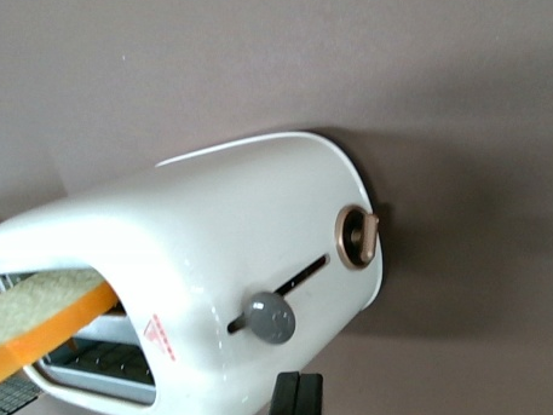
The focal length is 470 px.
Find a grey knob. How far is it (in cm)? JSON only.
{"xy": [269, 312], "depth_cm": 19.5}
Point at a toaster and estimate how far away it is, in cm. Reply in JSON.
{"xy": [236, 251], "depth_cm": 20.8}
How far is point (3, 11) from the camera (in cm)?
44.8
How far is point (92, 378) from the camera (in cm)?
27.8
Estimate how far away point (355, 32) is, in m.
0.275
